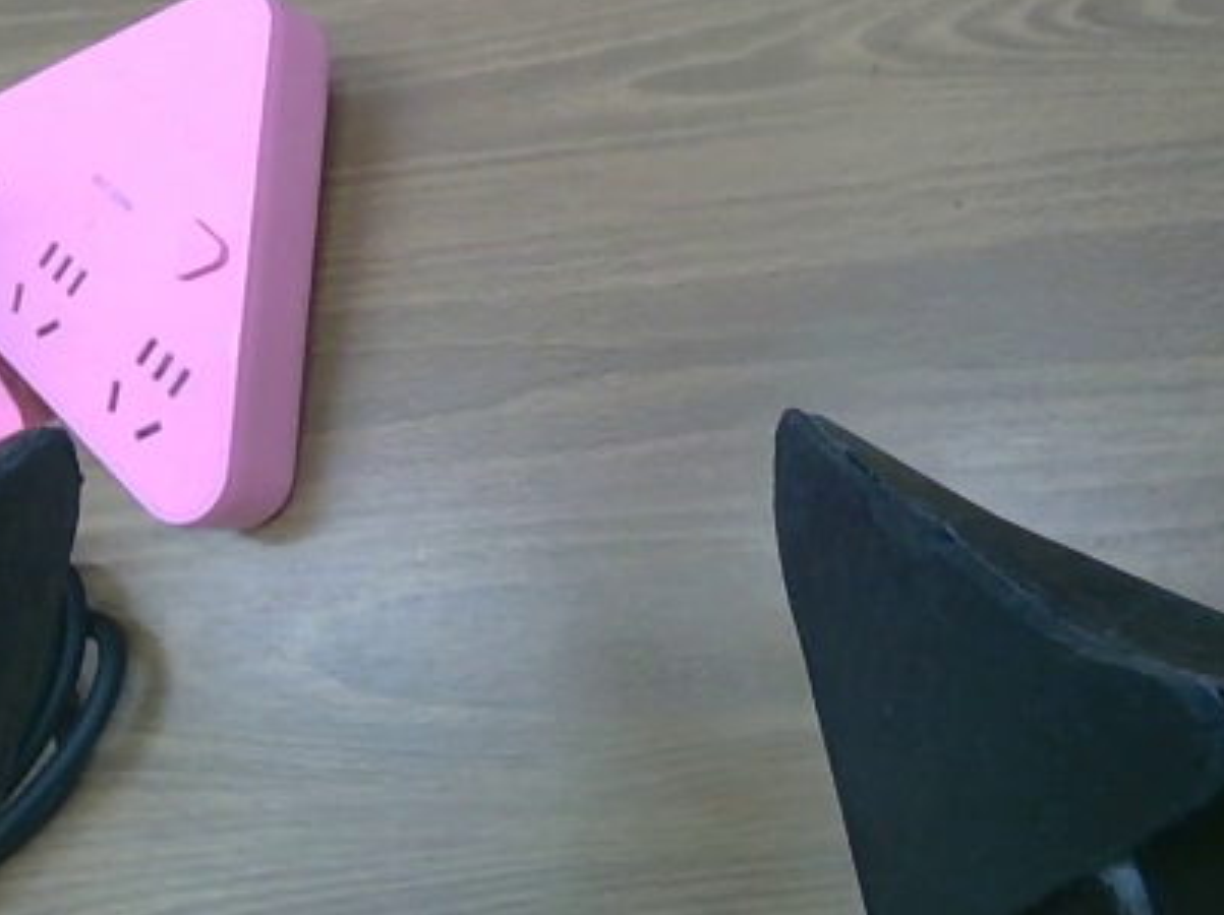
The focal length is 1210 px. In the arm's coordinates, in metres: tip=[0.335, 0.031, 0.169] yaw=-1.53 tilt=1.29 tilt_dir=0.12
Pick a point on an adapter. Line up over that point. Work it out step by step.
Adapter: pixel (108, 215)
Going straight down, the gripper lands at: (618, 610)
Offset right in the image: about -0.116 m
Offset up in the image: about 0.097 m
Image right, in the arm's axes = (cos(yaw), sin(yaw)) = (cos(-1.53), sin(-1.53)) = (0.041, -0.999)
Image up, in the arm's axes = (-sin(yaw), cos(yaw)) = (0.999, 0.041)
Move = offset right * image right + offset up * image up = -0.116 * (0.041, -0.999) + 0.097 * (0.999, 0.041) = (0.092, 0.120) m
Target = tip + move = (0.335, 0.031) + (0.092, 0.120) = (0.427, 0.151) m
Length of the move = sqrt(0.092^2 + 0.120^2) = 0.151 m
Lined up already (within 0.02 m)? 0.151 >= 0.02, so no
